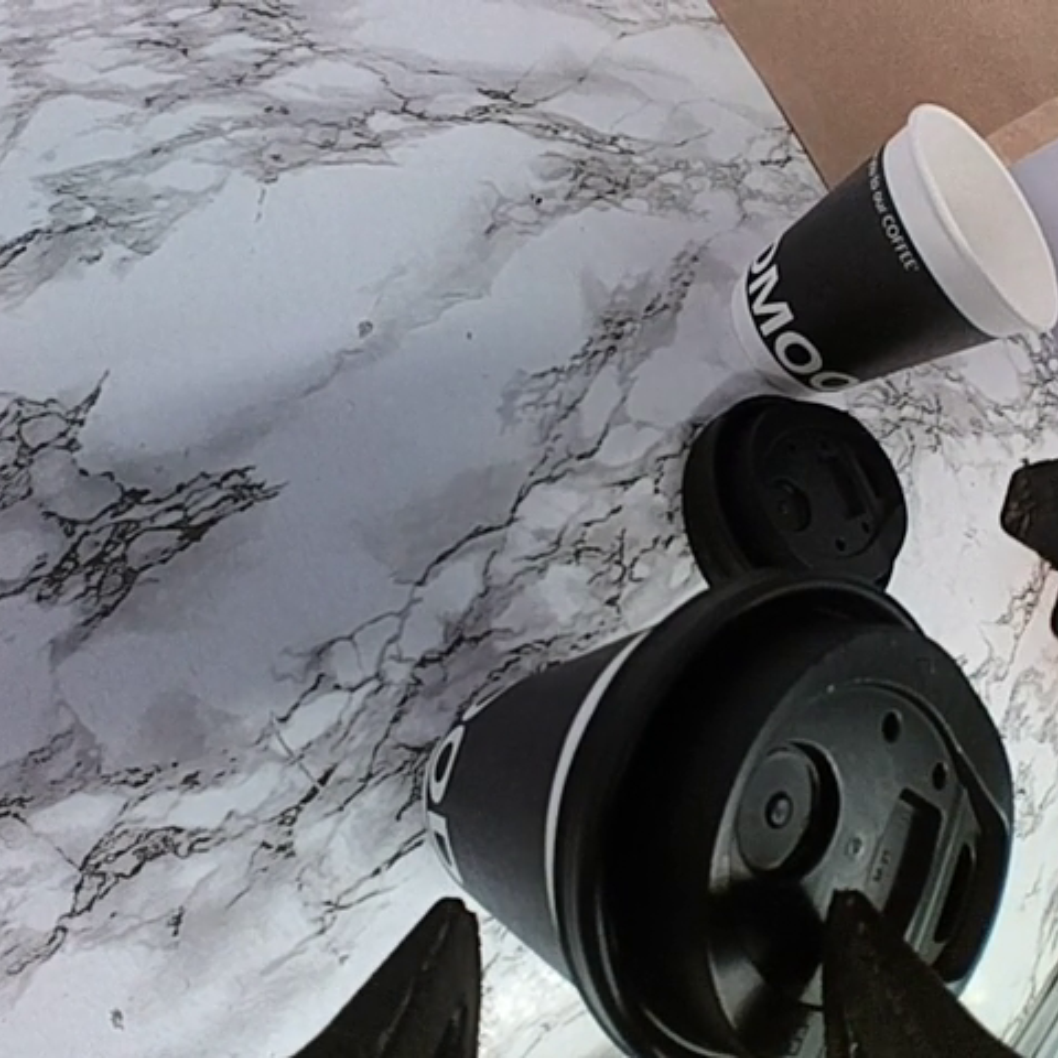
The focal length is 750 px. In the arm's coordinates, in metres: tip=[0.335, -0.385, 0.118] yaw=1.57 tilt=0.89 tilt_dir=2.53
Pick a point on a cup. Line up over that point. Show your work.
Cup: pixel (920, 263)
Where the gripper would land: (648, 930)
Error right in the picture ≈ 0.119 m
Error up in the picture ≈ 0.166 m
Picture right, in the arm's axes = (cos(yaw), sin(yaw)) = (cos(1.57), sin(1.57)) = (0.001, 1.000)
Picture up, in the arm's axes = (-sin(yaw), cos(yaw)) = (-1.000, 0.001)
Move = error right × picture right + error up × picture up = 0.119 × (0.001, 1.000) + 0.166 × (-1.000, 0.001) = (-0.166, 0.119) m
Target = tip + move = (0.335, -0.385) + (-0.166, 0.119) = (0.169, -0.266) m
Distance to move = √((-0.166)² + 0.119²) = 0.204 m
Already lined up (within 0.02 m)? 0.204 ≥ 0.02, so no
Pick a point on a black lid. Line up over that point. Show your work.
Black lid: pixel (792, 486)
Where the gripper would land: (648, 930)
Error right in the picture ≈ 0.118 m
Error up in the picture ≈ 0.110 m
Picture right, in the arm's axes = (cos(yaw), sin(yaw)) = (cos(1.57), sin(1.57)) = (0.001, 1.000)
Picture up, in the arm's axes = (-sin(yaw), cos(yaw)) = (-1.000, 0.001)
Move = error right × picture right + error up × picture up = 0.118 × (0.001, 1.000) + 0.110 × (-1.000, 0.001) = (-0.110, 0.118) m
Target = tip + move = (0.335, -0.385) + (-0.110, 0.118) = (0.225, -0.267) m
Distance to move = √((-0.110)² + 0.118²) = 0.161 m
Already lined up (within 0.02 m)? 0.161 ≥ 0.02, so no
